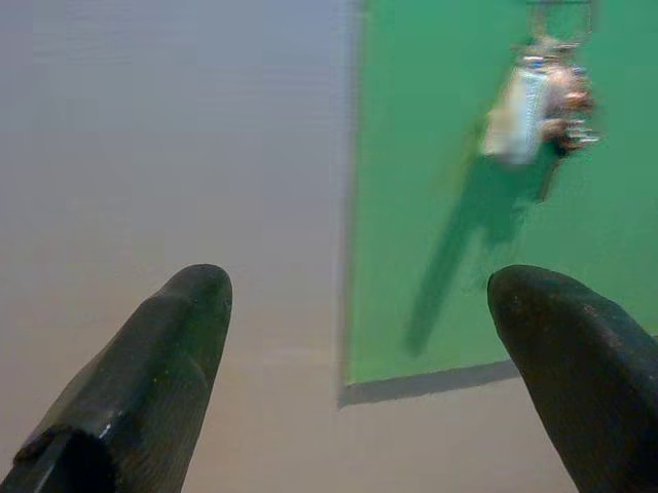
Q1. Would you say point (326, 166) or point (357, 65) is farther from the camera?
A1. point (326, 166)

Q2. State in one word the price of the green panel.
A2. Unknown

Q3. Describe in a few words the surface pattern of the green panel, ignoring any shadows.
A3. Plain, with no obvious pattern

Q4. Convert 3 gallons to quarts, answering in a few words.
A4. 12 quarts

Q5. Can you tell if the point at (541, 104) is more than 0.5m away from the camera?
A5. nope

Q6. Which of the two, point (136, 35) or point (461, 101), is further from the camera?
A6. point (461, 101)

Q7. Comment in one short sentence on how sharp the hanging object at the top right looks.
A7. It looks blurry, with its details smeared.

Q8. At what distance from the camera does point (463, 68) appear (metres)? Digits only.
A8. 0.213

